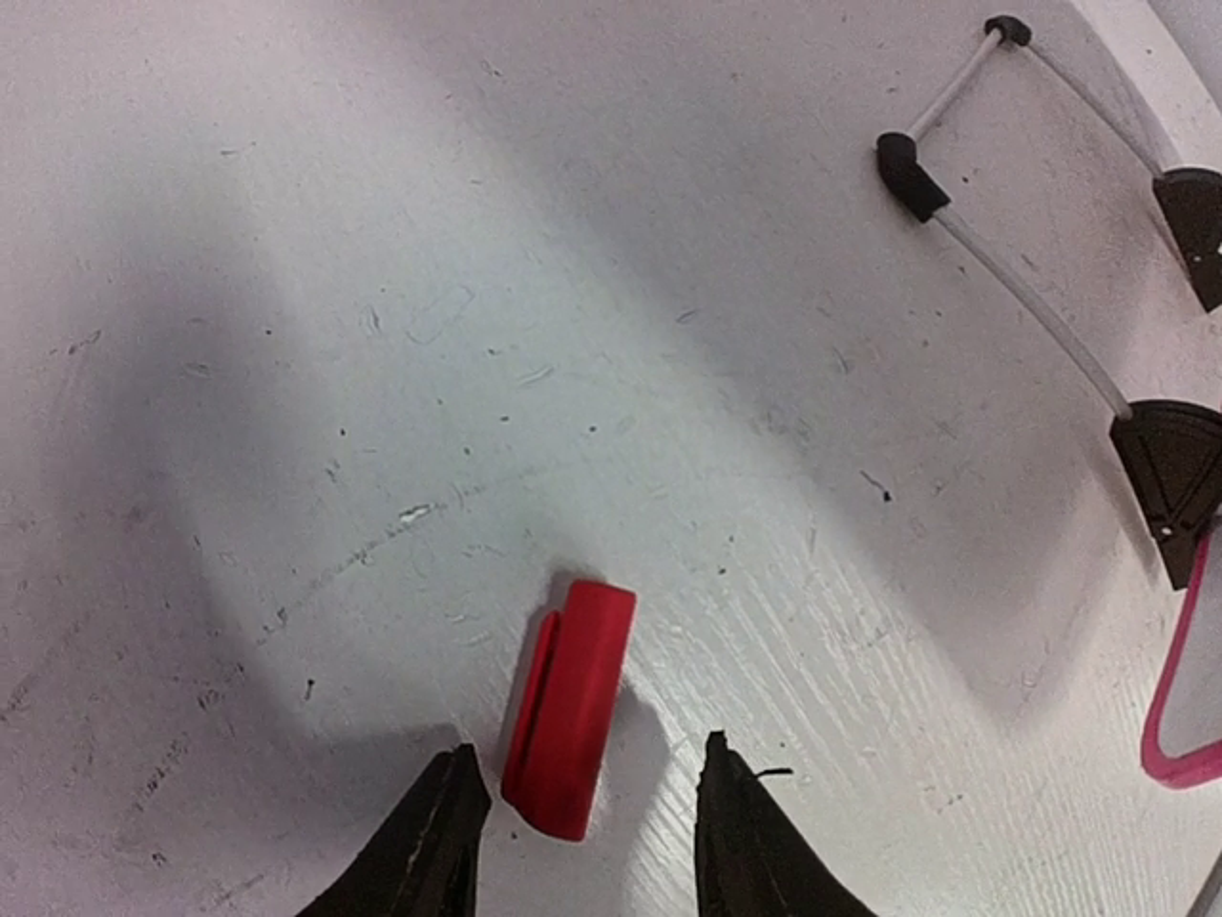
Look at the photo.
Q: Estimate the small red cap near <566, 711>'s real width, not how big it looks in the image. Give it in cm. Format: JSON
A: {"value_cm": 1.4}
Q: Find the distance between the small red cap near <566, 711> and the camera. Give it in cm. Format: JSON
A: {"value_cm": 9.6}
